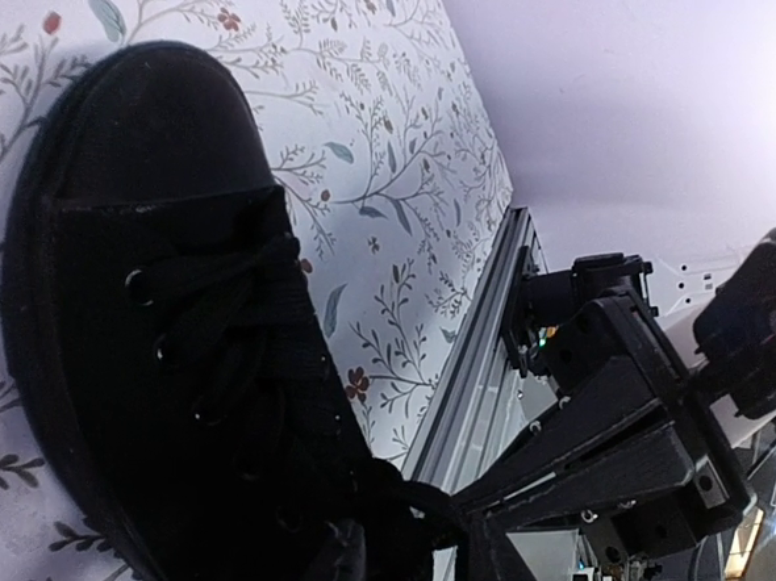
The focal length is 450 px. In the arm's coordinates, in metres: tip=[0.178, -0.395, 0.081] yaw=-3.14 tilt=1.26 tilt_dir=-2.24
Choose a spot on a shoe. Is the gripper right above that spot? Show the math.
Shoe: at (171, 364)
Spot straight below the gripper: (212, 510)
Gap right in the image ≈ -0.043 m
Gap up in the image ≈ 0.034 m
Image right, in the arm's axes = (cos(yaw), sin(yaw)) = (cos(-3.14), sin(-3.14)) = (-1.000, -0.002)
Image up, in the arm's axes = (-sin(yaw), cos(yaw)) = (0.002, -1.000)
Move = gap right · image right + gap up · image up = -0.043 · (-1.000, -0.002) + 0.034 · (0.002, -1.000) = (0.043, -0.034) m
Target = tip + move = (0.178, -0.395) + (0.043, -0.034) = (0.221, -0.429) m
Distance to move = √(0.043² + (-0.034)²) = 0.055 m
Lined up (within 0.02 m)? 0.055 ≥ 0.02, so no
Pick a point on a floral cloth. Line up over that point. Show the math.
Floral cloth: at (378, 137)
Spot straight below the gripper: (212, 510)
Gap right in the image ≈ 0.079 m
Gap up in the image ≈ 0.220 m
Image right, in the arm's axes = (cos(yaw), sin(yaw)) = (cos(-3.14), sin(-3.14)) = (-1.000, -0.002)
Image up, in the arm's axes = (-sin(yaw), cos(yaw)) = (0.002, -1.000)
Move = gap right · image right + gap up · image up = 0.079 · (-1.000, -0.002) + 0.220 · (0.002, -1.000) = (-0.079, -0.220) m
Target = tip + move = (0.178, -0.395) + (-0.079, -0.220) = (0.099, -0.615) m
Distance to move = √((-0.079)² + (-0.220)²) = 0.234 m
Lined up before moving (within 0.02 m)? 0.234 ≥ 0.02, so no
